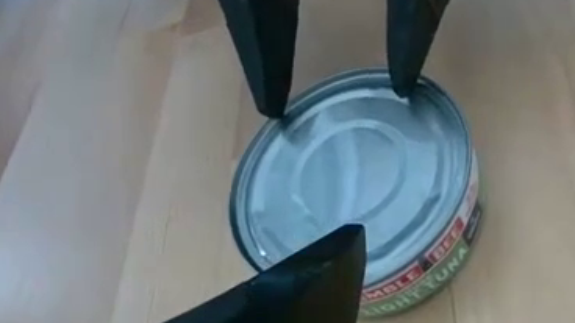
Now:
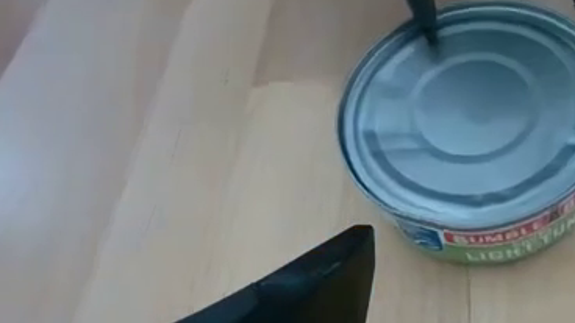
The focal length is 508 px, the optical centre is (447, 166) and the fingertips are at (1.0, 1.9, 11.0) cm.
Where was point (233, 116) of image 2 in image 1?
[217, 190]
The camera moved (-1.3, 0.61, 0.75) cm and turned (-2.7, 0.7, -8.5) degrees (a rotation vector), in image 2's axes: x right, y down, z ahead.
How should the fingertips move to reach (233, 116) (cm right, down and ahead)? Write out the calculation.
Same point in image 1: (217, 190)
Lens distortion: small
Without the rotation = (217, 190) rotated by (2.7, -0.7, 8.5) degrees = (210, 131)
Shift in x = 210 - 233 = -23 px
Pixels from centre = 210 - 447 = -237 px
Depth = (focal length × move right - pixels from centre × move ahead) / shift = (508 × (-1.3) - (-237) × 0.75) / (-23) = (-660.4 - (-177.75)) / (-23) = -482.65 / (-23) = 21.0 cm
Right of the camera = (x - centre x) × depth / focal length = (233 - 447) × 21.0 / 508 = -8.8 cm
Down from the camera = (y - centre y) × depth / focal length = (116 - 166) × 21.0 / 508 = -2.1 cm
From the fingertips = (right, down, depth) - fingertips = (-8.8, -2.1, 21.0) - (1.0, 1.9, 11.0) = (-9.8, -4.0, 10.0) cm
Would the fingertips close on that exact spot? no
